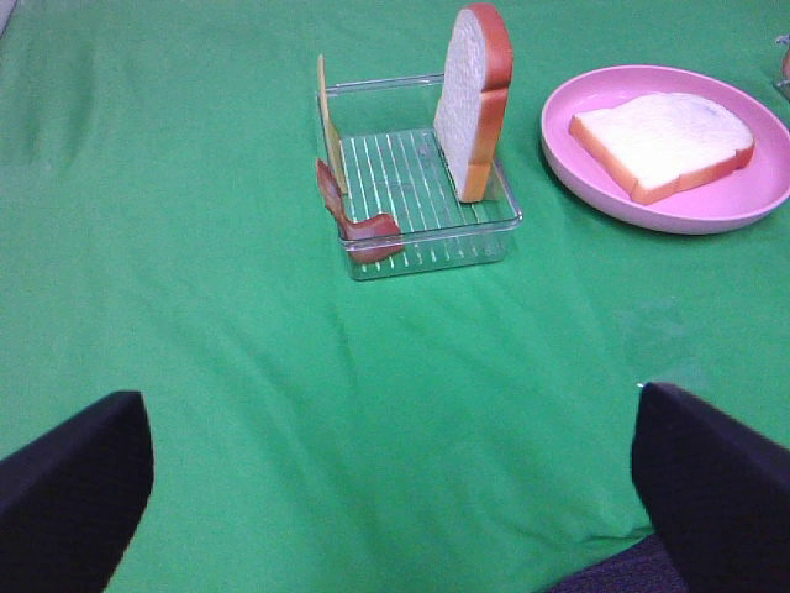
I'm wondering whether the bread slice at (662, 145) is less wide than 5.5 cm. no
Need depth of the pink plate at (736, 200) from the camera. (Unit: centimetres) 50.8 cm
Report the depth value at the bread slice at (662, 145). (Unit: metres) 0.515 m
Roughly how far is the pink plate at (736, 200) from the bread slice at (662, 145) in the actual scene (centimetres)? 7.5 cm
